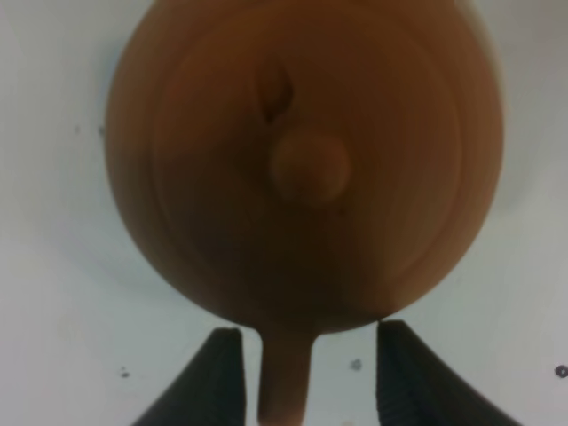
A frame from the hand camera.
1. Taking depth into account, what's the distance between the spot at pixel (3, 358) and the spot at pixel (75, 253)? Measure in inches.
about 1.9 in
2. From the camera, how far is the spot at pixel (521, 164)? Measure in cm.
about 16.6 cm
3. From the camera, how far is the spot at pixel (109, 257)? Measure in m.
about 0.179 m
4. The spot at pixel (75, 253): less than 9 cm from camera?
no
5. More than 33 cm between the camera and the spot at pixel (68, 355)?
no
